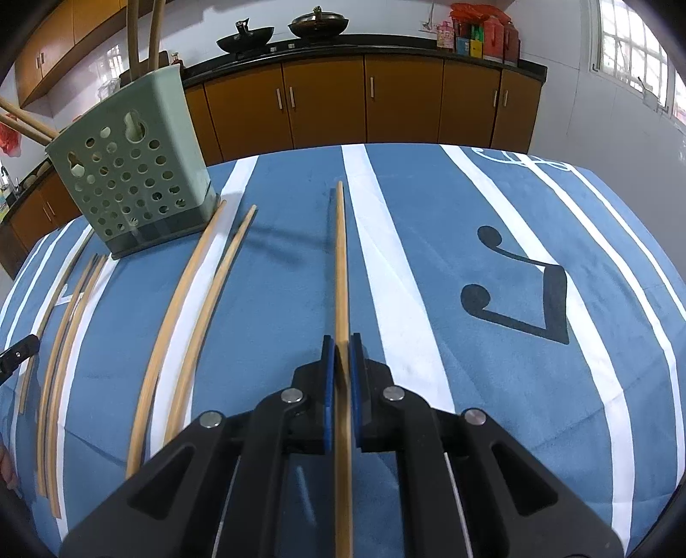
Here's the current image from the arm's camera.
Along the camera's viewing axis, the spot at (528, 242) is 7 inches out.
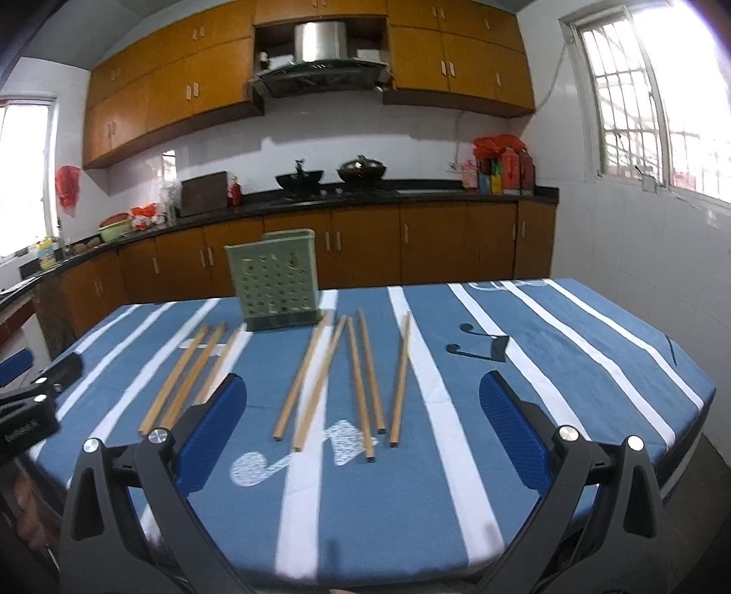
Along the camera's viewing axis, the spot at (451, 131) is 72 inches out.
